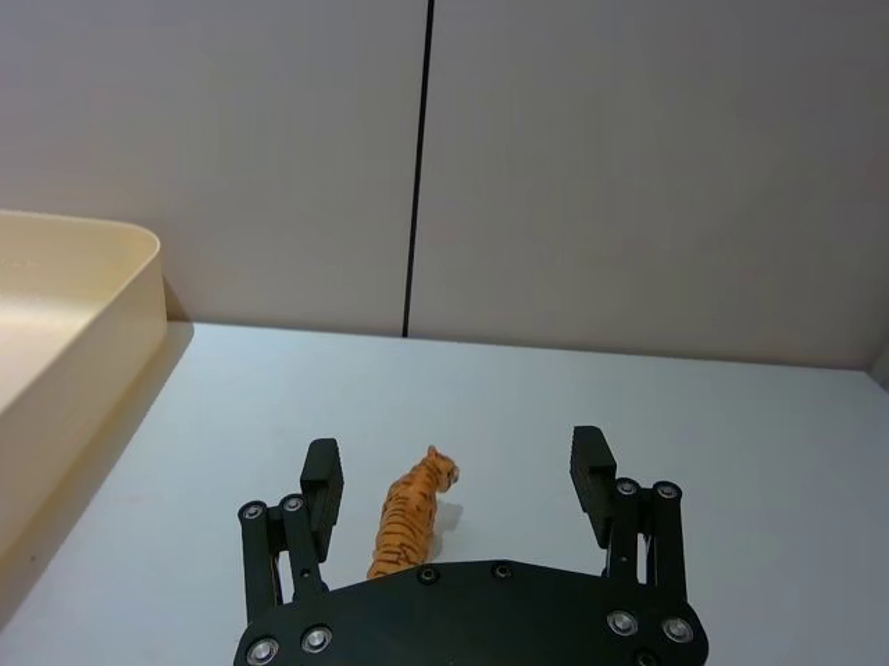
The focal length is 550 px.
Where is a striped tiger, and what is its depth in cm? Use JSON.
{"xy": [411, 516], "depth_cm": 24.6}
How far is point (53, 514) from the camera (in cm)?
28.3
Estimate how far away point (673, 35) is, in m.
0.341
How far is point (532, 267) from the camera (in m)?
0.437
